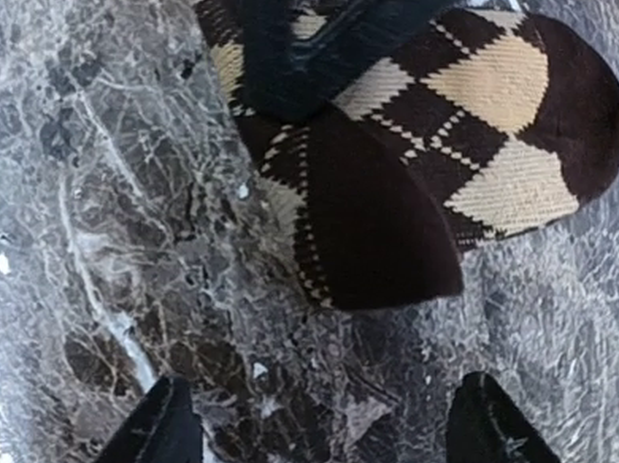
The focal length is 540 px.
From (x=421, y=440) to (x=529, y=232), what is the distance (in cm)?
8.0

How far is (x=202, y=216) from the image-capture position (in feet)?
0.45

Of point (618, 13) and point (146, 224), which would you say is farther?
point (618, 13)

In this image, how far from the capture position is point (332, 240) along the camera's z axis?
0.394ft

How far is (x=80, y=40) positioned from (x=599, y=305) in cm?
20.4

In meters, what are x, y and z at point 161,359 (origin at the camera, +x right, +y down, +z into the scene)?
(-0.038, 0.033, 0.132)

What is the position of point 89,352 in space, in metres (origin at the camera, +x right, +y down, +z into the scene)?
(-0.054, 0.030, 0.125)

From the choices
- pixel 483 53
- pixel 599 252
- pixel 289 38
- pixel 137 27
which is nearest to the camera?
pixel 289 38

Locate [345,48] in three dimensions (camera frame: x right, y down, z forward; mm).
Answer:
(7, -38, 108)

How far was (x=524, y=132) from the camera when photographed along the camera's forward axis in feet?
0.54

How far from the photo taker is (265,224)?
0.470 ft

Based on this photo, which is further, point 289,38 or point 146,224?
point 146,224

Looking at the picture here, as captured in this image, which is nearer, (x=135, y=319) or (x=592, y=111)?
(x=135, y=319)

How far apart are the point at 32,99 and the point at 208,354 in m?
0.08

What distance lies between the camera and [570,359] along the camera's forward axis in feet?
0.62

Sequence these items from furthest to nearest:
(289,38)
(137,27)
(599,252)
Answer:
(599,252)
(137,27)
(289,38)

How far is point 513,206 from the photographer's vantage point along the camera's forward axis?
162 mm

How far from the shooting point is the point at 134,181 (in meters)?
0.13

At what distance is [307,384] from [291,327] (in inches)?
0.68

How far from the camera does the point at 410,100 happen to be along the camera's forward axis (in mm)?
150

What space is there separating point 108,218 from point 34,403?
0.05m

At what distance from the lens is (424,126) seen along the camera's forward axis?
0.15m

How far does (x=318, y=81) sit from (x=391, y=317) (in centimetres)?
7.6
